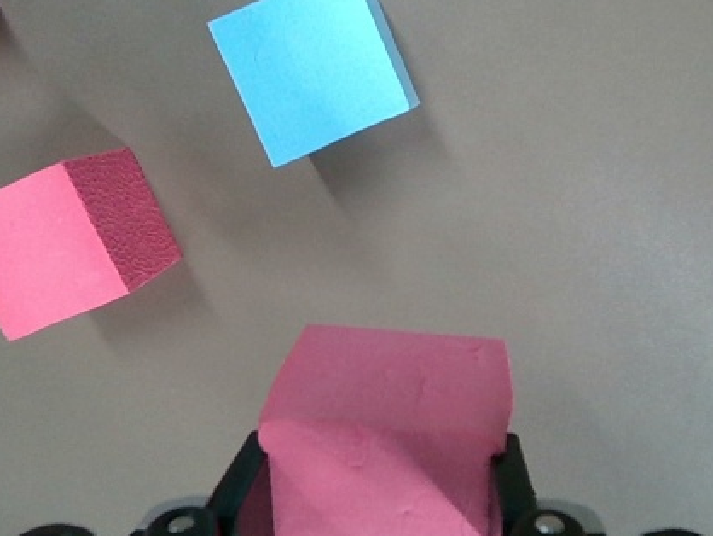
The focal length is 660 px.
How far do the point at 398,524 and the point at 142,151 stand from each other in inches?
9.72

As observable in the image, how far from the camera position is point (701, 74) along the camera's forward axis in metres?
0.284

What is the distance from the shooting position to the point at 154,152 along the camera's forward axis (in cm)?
33.1

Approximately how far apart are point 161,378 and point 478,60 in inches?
9.10

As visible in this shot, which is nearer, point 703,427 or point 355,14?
point 355,14

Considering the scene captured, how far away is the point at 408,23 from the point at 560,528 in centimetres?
24.2

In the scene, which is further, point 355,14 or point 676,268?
point 676,268

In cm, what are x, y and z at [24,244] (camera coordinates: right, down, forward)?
(-13.6, -1.0, 28.7)

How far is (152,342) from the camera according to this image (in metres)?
0.360

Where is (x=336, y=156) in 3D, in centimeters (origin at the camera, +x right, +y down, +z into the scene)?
(-0.9, -5.4, 31.9)

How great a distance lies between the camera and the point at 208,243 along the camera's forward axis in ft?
1.116

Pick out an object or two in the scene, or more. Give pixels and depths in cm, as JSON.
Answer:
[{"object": "light blue block", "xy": [313, 62], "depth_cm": 24.9}]

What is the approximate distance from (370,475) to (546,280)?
205mm

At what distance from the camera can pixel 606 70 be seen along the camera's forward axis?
0.290m

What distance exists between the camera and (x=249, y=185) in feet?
1.078

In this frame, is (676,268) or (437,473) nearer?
(437,473)

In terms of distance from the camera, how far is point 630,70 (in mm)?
288

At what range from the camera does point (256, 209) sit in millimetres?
332
